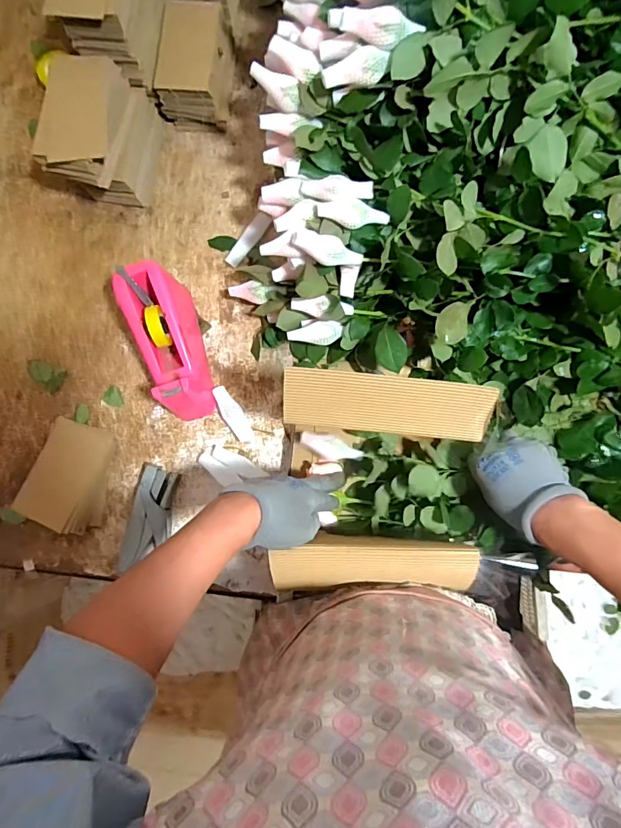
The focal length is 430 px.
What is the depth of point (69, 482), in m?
0.587
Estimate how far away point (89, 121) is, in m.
0.565
